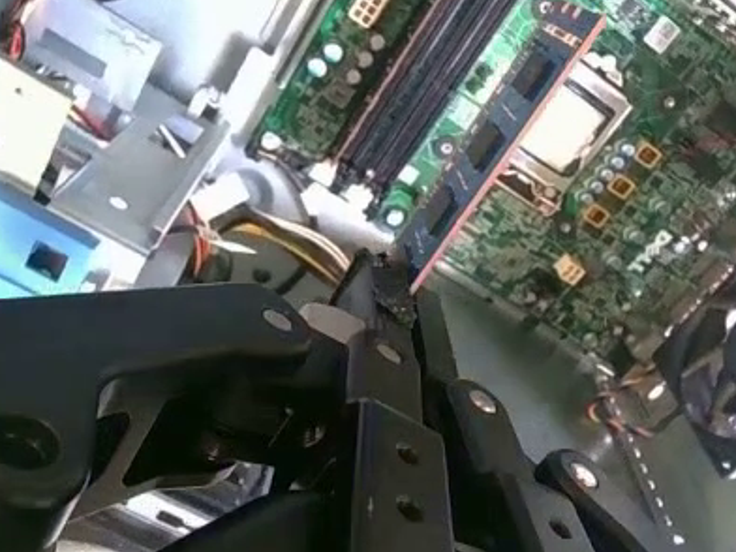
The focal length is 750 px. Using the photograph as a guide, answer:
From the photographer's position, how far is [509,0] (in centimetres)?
33.4

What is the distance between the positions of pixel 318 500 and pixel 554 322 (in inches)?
13.47

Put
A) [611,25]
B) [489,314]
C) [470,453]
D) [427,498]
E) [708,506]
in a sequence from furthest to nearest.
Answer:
[489,314] > [611,25] > [708,506] > [470,453] > [427,498]

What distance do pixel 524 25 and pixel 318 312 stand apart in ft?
0.846

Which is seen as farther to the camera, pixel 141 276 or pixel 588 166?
pixel 588 166

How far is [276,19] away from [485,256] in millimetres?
155

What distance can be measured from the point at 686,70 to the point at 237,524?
34.1 cm

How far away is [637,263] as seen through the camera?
15.52 inches

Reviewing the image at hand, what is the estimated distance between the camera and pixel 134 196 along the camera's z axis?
0.265 m

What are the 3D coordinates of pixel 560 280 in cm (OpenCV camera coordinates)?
(10.3, 0.3, 39.8)

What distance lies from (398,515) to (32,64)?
0.965ft

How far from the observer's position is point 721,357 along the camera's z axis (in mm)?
319

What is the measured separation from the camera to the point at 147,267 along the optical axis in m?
0.317

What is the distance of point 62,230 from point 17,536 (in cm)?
17.4

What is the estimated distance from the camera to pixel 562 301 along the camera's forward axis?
1.329ft

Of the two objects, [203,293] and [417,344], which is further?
[417,344]

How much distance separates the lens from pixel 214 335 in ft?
0.327

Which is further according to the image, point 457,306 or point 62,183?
point 457,306

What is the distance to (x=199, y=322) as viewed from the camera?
10.1 cm

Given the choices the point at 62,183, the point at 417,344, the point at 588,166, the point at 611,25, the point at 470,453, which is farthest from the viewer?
the point at 588,166

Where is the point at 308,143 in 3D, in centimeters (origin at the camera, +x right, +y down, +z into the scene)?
(-2.9, -6.4, 36.8)

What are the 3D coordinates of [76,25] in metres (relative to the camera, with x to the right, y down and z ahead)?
(-0.117, -0.100, 0.304)

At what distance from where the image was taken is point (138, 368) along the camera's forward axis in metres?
0.086
